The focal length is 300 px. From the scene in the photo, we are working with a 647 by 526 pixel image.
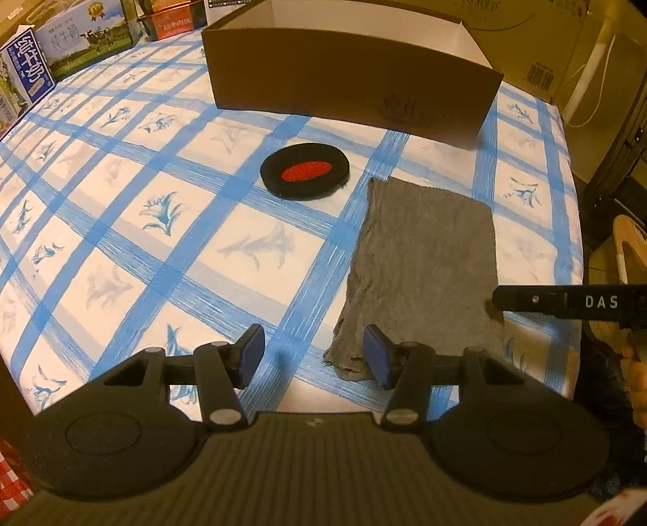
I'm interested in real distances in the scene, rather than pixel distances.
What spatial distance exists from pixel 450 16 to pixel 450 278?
0.452m

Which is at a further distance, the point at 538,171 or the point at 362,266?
the point at 538,171

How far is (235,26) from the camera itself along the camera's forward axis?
0.323m

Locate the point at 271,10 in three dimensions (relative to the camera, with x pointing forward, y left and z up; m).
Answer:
(0.406, 0.077, 0.444)

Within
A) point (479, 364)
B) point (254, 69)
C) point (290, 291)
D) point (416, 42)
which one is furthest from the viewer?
point (416, 42)

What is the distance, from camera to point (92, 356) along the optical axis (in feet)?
0.655

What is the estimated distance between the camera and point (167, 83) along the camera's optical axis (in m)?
0.413

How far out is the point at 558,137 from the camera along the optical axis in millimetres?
368

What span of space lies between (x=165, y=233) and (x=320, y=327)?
169mm

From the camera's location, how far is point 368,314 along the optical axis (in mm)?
221

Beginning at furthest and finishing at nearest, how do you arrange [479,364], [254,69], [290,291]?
[254,69]
[290,291]
[479,364]

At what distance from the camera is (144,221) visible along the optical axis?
268 mm

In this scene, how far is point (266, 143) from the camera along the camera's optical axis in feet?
1.055

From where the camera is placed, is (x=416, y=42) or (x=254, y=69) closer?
(x=254, y=69)

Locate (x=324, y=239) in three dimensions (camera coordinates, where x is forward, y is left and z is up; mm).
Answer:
(261, -8, 15)

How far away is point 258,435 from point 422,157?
1.090 feet

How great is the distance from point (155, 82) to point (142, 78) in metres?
0.060

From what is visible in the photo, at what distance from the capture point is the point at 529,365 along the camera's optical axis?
0.657 ft

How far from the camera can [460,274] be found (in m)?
0.238

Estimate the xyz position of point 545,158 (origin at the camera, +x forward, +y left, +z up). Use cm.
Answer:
(33.6, -34.5, 14.7)

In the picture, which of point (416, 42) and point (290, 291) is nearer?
point (290, 291)

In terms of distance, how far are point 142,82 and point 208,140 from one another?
285 mm

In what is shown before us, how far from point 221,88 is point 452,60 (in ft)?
0.910
